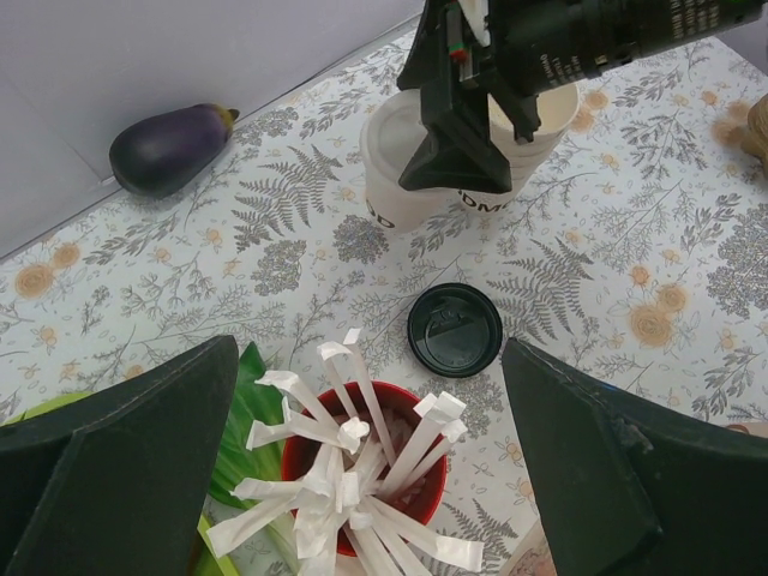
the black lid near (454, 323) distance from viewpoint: 464 millimetres
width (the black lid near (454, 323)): 91 millimetres
